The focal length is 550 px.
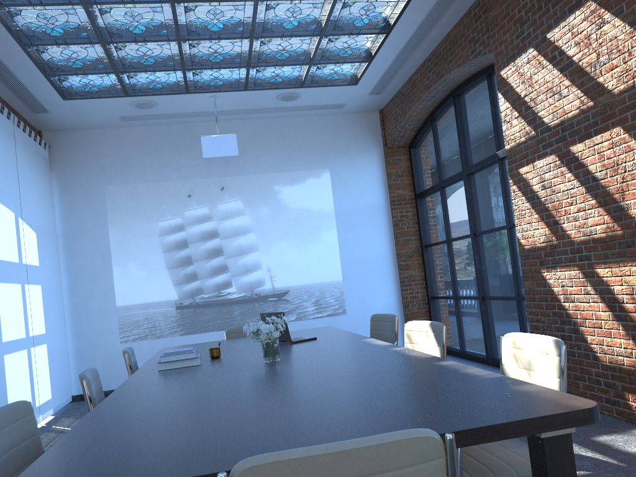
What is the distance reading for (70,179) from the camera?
26.8ft

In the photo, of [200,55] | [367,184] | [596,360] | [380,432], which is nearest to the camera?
[380,432]

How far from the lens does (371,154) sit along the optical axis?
901 cm

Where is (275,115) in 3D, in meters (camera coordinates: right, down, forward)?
(-0.67, -2.28, 8.68)

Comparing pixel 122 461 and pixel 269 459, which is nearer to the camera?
pixel 269 459

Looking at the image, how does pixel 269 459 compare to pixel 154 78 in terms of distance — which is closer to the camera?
pixel 269 459

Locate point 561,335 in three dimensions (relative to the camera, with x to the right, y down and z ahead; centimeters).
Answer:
(212, 65, 479)

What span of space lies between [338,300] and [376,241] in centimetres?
114

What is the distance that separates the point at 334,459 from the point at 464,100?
6.66 metres

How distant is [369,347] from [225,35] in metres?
3.84

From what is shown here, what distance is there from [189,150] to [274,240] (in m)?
1.90

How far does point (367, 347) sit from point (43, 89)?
5318 millimetres

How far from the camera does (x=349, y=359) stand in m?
3.35

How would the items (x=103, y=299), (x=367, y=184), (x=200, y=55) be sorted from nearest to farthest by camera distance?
(x=200, y=55) → (x=103, y=299) → (x=367, y=184)

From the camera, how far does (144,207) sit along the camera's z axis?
8331 millimetres

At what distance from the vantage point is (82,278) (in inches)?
319

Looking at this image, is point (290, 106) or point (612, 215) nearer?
point (612, 215)

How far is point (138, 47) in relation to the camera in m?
5.87

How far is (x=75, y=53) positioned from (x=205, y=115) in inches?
100

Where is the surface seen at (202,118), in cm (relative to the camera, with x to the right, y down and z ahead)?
(-177, -216, 841)

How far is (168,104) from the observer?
25.0 ft

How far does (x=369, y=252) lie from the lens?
8.90 m

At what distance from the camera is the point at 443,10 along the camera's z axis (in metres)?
5.80
